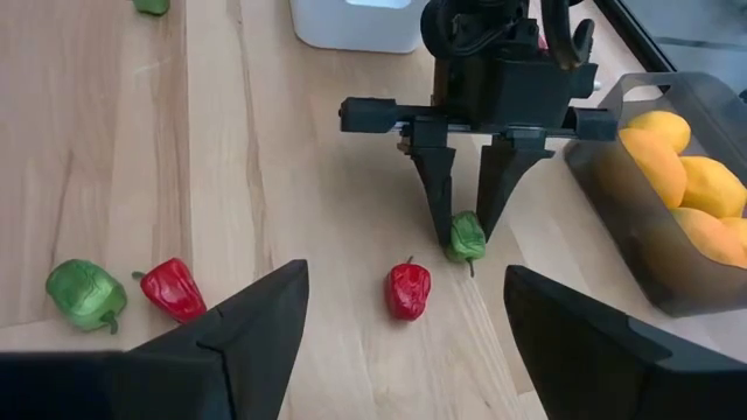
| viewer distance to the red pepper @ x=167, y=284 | 20.2 centimeters. |
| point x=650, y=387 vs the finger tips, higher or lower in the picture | Lower. |
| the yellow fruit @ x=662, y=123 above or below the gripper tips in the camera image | Above. |
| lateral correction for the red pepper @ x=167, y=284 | Left by 12.3 centimeters. |
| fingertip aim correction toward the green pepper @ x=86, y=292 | Left by 15.8 centimeters / down by 5.0 centimeters. |
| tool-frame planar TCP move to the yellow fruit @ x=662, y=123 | Right by 25.3 centimeters / up by 1.2 centimeters. |
